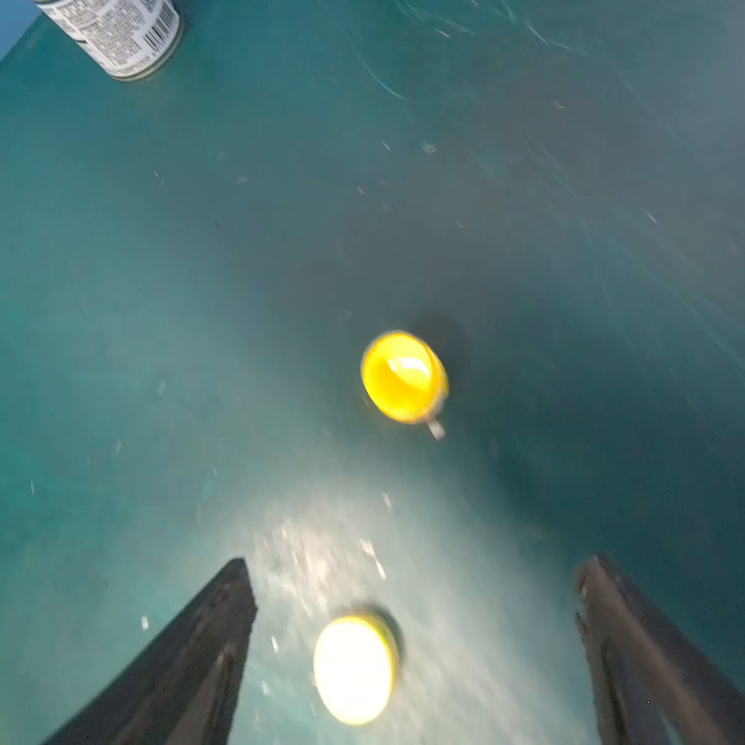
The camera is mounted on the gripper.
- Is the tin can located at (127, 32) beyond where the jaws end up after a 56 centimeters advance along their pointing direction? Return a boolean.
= false
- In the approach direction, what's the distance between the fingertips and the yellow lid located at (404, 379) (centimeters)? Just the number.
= 8.9
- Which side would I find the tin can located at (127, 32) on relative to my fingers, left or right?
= left
